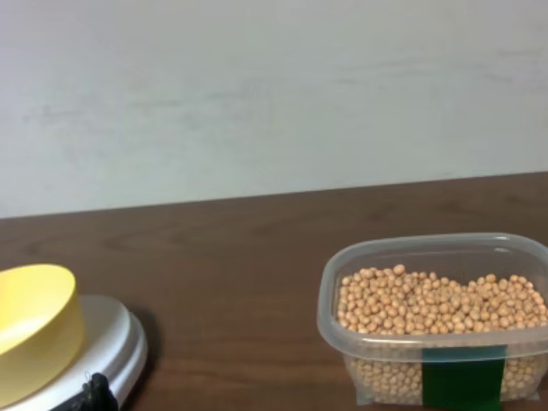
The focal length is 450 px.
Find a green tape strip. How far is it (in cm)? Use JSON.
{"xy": [462, 383], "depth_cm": 27.2}
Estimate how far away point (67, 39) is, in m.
0.543
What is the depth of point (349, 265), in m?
0.332
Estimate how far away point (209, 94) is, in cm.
56.6
